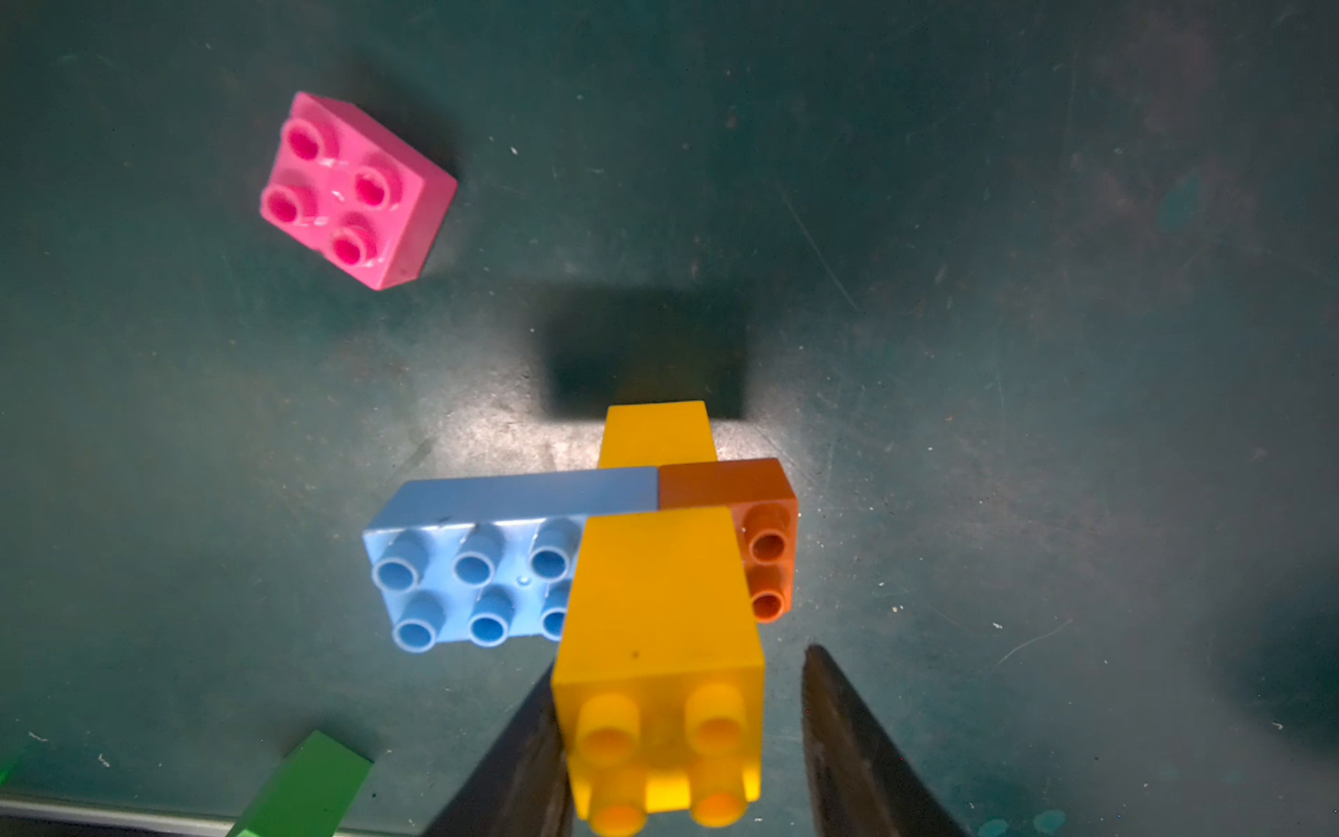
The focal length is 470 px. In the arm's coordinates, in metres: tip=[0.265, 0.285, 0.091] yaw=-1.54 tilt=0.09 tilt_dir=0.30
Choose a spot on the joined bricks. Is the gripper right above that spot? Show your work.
Joined bricks: pixel (653, 579)
Spot straight below the gripper: (682, 679)
Gap right in the picture ≈ -0.005 m
Gap up in the picture ≈ 0.025 m
Picture right, in the arm's axes = (cos(yaw), sin(yaw)) = (cos(-1.54), sin(-1.54)) = (0.031, -1.000)
Picture up, in the arm's axes = (-sin(yaw), cos(yaw)) = (1.000, 0.031)
Move = gap right × picture right + gap up × picture up = -0.005 × (0.031, -1.000) + 0.025 × (1.000, 0.031) = (0.025, 0.006) m
Target = tip + move = (0.265, 0.285) + (0.025, 0.006) = (0.290, 0.291) m
Length of the move = √(0.025² + 0.006²) = 0.026 m
Lined up (within 0.02 m)? 0.026 ≥ 0.02, so no
